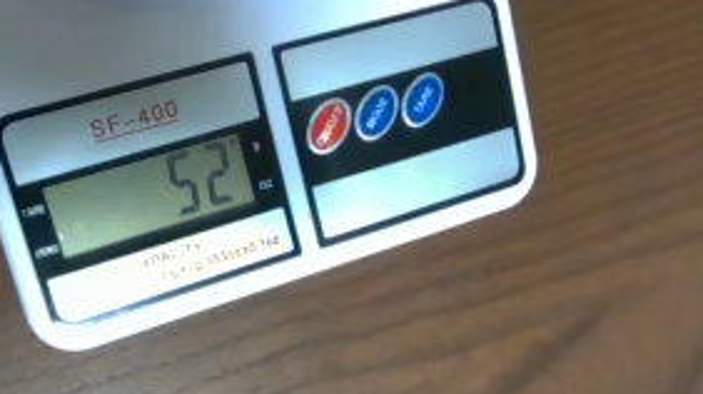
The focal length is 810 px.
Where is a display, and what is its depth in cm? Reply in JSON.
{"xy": [175, 188], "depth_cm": 20.9}
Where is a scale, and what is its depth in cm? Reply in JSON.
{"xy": [243, 113], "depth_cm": 21.1}
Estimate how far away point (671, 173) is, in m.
0.27
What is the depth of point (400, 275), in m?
0.25
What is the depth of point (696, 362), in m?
0.28
